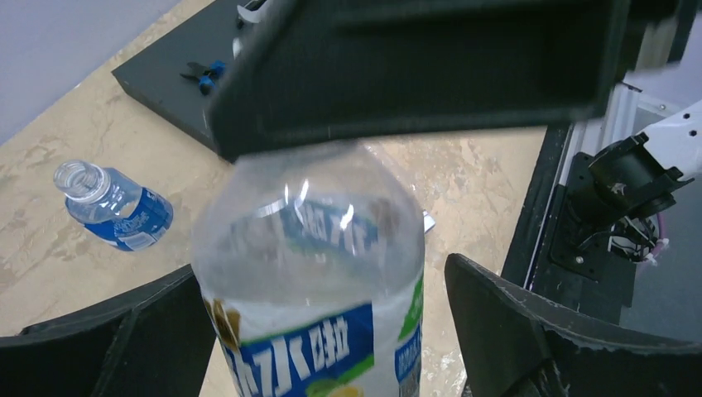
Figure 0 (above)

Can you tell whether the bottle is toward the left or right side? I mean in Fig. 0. left
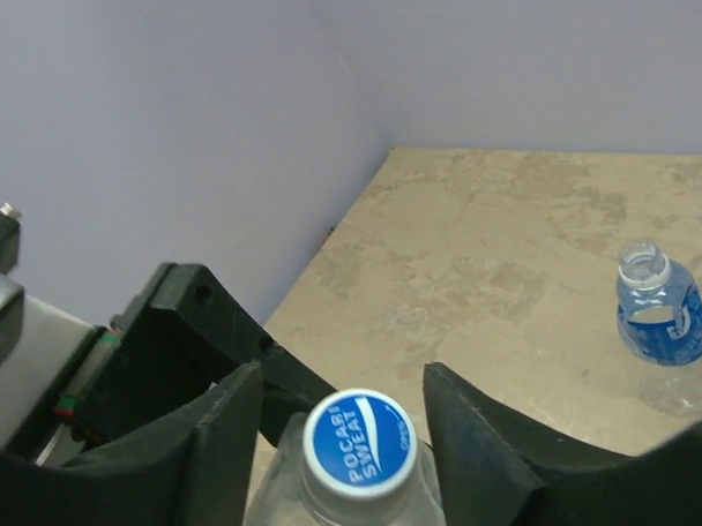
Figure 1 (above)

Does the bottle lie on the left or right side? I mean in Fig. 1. right
